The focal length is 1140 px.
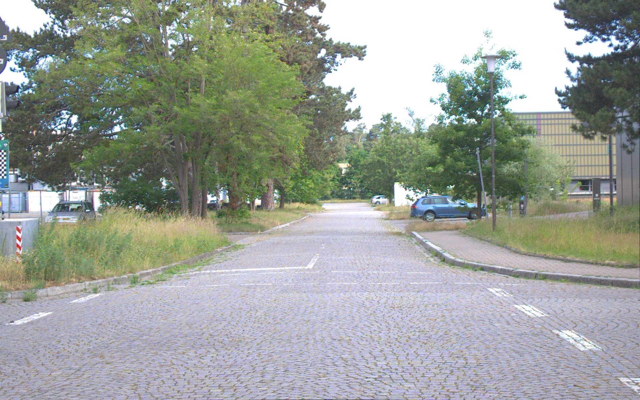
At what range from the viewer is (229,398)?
8305 mm

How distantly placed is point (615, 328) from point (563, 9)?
25.9 m

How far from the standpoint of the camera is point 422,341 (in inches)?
449

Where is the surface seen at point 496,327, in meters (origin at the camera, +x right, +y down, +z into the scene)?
(1.97, 1.43, 12.53)

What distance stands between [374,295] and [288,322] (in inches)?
148

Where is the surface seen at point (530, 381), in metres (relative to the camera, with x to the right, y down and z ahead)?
(1.66, 1.44, 8.91)

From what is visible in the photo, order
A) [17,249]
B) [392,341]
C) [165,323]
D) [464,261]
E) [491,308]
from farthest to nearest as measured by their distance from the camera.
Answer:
1. [464,261]
2. [17,249]
3. [491,308]
4. [165,323]
5. [392,341]

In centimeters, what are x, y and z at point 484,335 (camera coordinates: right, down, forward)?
(171, 142, 1173)

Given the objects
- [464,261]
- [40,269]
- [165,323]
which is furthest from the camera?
[464,261]

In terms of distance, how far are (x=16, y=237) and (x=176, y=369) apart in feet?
33.9

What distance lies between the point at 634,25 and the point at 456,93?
14829 millimetres

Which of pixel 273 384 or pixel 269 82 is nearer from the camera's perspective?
pixel 273 384

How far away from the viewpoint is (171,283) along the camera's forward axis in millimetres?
20477

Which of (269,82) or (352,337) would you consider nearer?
(352,337)

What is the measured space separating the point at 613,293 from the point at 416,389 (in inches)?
373

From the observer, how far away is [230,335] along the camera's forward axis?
12130mm

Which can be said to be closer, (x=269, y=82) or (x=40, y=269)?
(x=40, y=269)

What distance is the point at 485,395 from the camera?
8.23 meters

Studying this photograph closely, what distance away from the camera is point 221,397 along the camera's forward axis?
27.3 ft

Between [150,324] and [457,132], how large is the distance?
31644mm

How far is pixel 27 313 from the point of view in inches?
604

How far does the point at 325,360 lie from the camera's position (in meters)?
10.1

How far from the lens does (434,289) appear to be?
17816 millimetres
